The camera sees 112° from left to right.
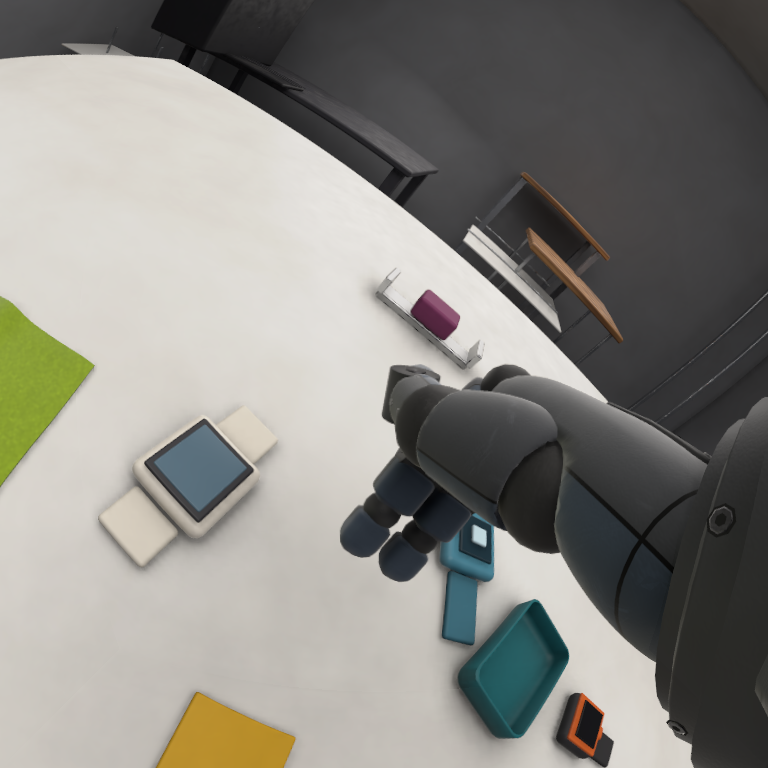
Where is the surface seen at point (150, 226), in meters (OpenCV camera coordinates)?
(-0.199, -0.134, 0.274)

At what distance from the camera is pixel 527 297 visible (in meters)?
1.394

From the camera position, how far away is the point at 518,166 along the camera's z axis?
190.3cm

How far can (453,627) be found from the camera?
21.3 centimetres

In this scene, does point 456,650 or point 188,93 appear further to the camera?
point 188,93

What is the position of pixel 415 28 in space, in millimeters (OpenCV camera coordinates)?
(181, -2047, 1595)

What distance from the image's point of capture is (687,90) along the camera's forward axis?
1282 millimetres

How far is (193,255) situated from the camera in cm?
28.6

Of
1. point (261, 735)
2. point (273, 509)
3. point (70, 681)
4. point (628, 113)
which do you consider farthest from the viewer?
point (628, 113)

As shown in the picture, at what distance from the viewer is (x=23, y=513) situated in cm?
11.7

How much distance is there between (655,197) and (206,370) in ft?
8.143

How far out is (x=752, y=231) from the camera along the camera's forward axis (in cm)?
152.9

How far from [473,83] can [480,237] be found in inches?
42.20

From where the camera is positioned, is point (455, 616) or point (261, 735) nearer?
point (261, 735)

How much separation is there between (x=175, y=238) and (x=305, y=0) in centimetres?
183.3

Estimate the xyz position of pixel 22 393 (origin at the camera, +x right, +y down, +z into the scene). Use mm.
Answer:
(-189, 5, 143)

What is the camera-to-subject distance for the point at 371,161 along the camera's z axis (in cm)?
213.4

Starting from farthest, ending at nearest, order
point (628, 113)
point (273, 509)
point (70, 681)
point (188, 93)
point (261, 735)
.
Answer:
point (628, 113) → point (188, 93) → point (273, 509) → point (261, 735) → point (70, 681)

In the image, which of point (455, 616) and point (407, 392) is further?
point (455, 616)

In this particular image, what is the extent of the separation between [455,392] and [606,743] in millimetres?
373

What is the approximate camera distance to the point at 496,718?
0.556 ft

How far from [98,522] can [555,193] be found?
2395mm

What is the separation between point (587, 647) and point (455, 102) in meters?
2.405
